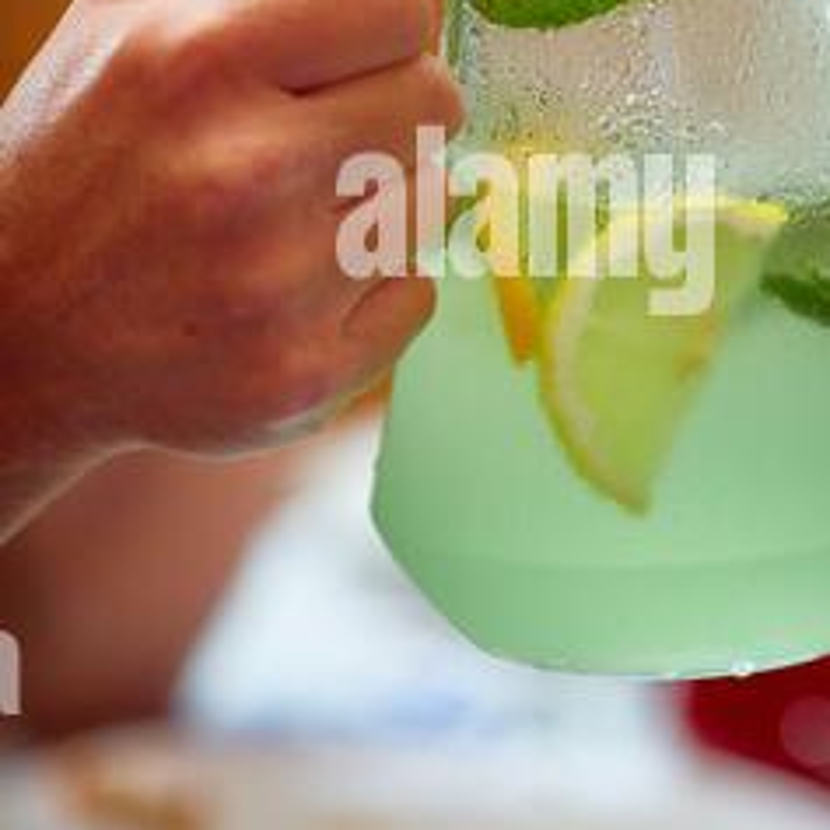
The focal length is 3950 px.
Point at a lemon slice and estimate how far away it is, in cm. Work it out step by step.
Pixel: (639, 344)
Edge pixels: (576, 464), (723, 197)
Apparent size = √((723 − 576)² + (464 − 197)²) = 305 px
Real size ≈ 6.2 cm
Distance from the camera = focal length × real size / apparent size = 3950 × 6.2 / 305 = 80.3 cm
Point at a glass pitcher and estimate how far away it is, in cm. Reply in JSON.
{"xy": [663, 64], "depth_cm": 80.1}
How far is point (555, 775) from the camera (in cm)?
146.4
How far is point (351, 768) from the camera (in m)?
1.468
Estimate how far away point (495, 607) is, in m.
0.818
